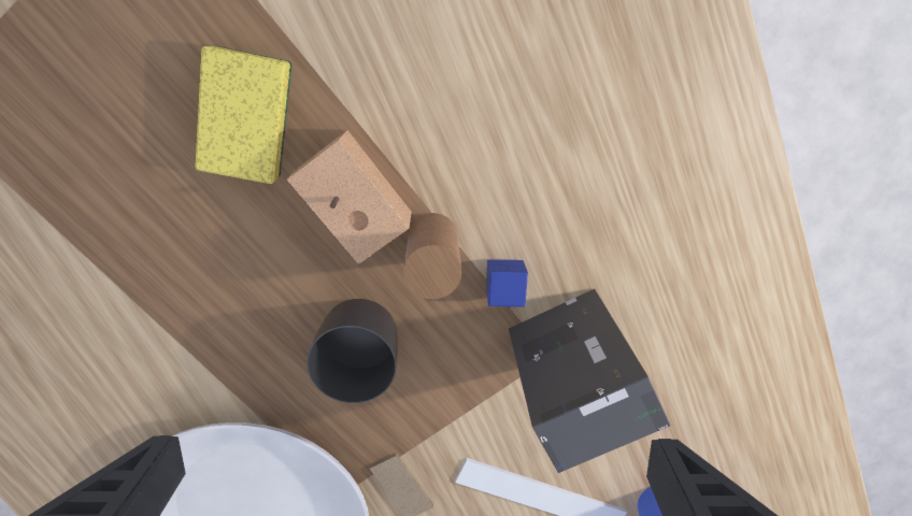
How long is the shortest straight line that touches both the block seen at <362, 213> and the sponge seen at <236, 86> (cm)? 1.5 centimetres.
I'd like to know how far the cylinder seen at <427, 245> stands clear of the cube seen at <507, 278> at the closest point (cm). 3.1 centimetres.
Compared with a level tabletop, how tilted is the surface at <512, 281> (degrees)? 0 degrees.
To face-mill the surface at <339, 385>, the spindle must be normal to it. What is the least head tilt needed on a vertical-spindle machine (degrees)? 89 degrees.
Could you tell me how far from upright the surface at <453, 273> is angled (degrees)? 90 degrees.
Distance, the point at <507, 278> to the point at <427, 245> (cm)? 9.7 centimetres.
